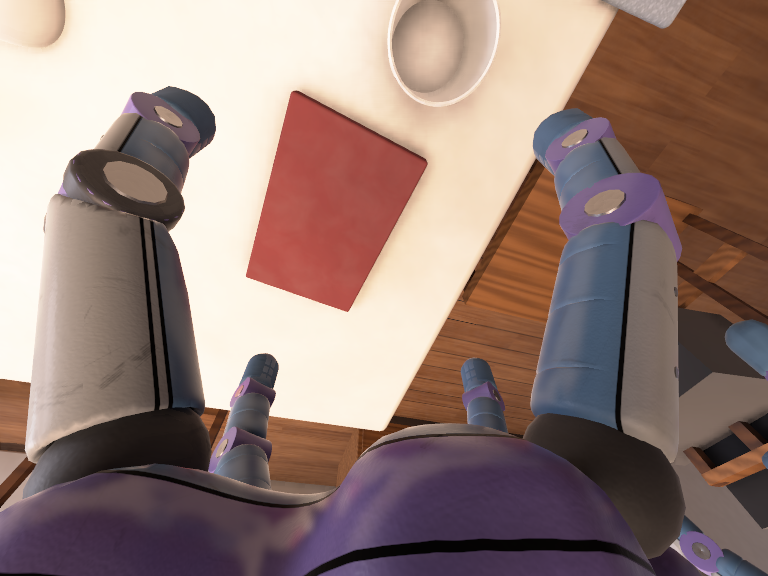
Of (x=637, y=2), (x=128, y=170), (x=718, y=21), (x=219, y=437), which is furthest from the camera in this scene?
(x=219, y=437)

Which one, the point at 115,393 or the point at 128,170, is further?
the point at 128,170

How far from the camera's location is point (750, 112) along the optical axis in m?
1.026

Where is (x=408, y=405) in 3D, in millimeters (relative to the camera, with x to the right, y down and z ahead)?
(172, 824, 2054)

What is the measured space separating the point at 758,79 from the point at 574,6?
1.295m

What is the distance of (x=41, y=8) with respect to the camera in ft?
0.946

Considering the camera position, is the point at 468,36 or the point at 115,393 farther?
the point at 468,36

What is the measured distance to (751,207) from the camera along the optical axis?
4.039 feet

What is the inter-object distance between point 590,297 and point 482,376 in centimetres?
15.2

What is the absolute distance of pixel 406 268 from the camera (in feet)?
1.627

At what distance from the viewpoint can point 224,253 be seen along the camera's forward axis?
1.557ft

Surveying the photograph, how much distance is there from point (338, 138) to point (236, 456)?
0.341m

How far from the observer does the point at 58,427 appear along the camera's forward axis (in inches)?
1.67

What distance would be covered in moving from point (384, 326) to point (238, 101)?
1.353ft

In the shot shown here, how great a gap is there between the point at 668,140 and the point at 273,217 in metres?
1.440

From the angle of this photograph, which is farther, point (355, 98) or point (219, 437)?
point (219, 437)

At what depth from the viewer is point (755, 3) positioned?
0.862 meters

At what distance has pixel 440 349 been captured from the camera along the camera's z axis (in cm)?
172.0

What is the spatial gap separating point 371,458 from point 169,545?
0.088 ft

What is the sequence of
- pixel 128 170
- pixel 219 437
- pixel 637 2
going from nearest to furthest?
pixel 128 170, pixel 637 2, pixel 219 437

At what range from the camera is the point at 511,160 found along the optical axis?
396mm

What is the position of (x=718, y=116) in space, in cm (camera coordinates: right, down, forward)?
(117.9, -60.4, 103.2)

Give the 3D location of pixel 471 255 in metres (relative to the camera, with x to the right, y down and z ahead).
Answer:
(0.144, -0.054, 0.483)
